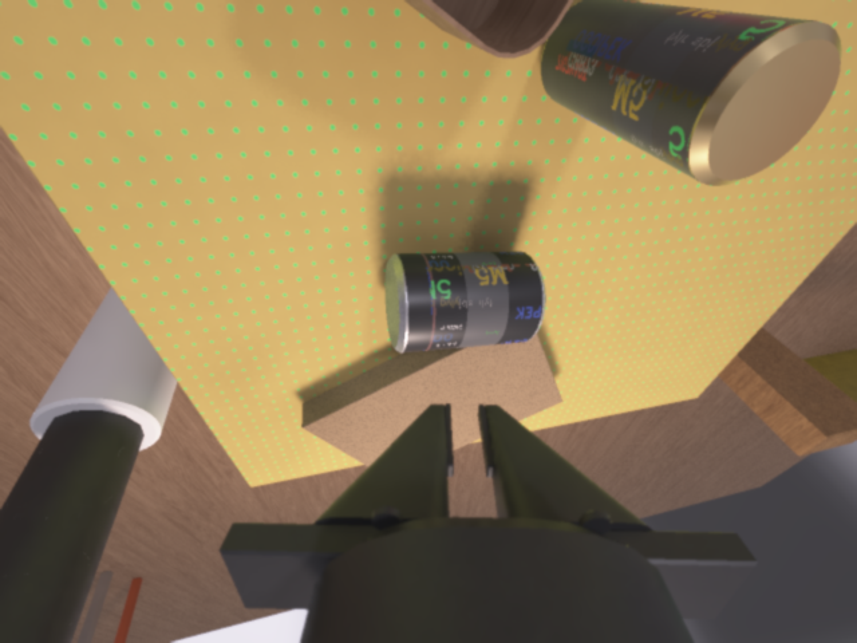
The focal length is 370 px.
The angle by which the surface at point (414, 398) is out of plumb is 90°.
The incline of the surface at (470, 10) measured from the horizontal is 0°.
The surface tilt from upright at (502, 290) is 41°.
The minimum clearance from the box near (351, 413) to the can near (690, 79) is 0.162 metres.
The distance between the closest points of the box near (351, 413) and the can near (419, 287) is 0.006 metres.
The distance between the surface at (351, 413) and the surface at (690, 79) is 0.345 metres.
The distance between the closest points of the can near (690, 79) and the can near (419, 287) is 0.096 metres.
